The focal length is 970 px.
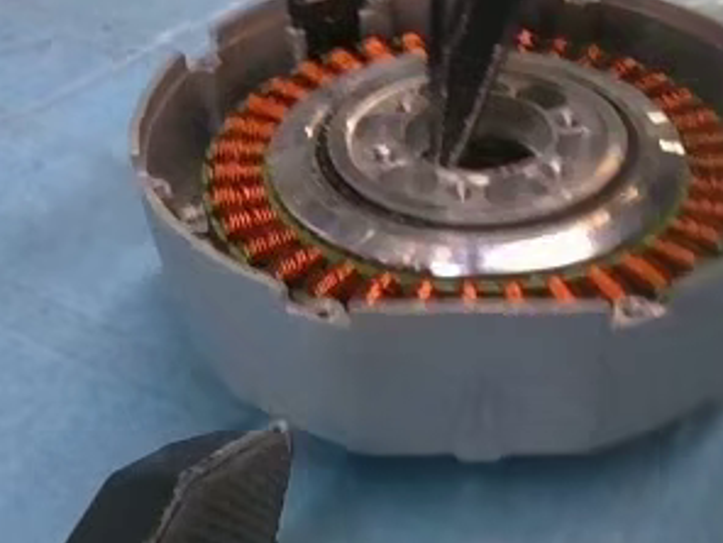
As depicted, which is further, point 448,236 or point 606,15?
point 606,15

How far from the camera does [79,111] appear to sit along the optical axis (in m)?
0.209

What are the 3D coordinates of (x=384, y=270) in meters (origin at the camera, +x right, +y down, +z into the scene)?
(0.003, 0.000, 0.115)

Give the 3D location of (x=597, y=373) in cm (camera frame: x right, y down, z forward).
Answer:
(2.7, 1.1, 10.7)

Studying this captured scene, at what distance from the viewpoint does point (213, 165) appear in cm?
13.7

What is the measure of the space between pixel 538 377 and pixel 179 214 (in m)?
0.053

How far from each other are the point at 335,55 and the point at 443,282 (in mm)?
56

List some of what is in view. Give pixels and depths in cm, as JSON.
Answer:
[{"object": "silver hub", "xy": [453, 182], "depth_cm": 12.5}]

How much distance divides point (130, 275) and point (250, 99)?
0.037 m

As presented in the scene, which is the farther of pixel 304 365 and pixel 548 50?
pixel 548 50

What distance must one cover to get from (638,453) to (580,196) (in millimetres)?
35

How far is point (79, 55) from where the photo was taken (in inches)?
8.99

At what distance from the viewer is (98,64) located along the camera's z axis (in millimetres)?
223

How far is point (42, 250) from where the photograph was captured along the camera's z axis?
0.172m

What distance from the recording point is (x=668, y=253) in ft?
0.375

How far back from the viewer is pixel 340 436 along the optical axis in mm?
117

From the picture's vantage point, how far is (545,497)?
119 mm

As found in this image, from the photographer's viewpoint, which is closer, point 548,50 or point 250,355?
point 250,355
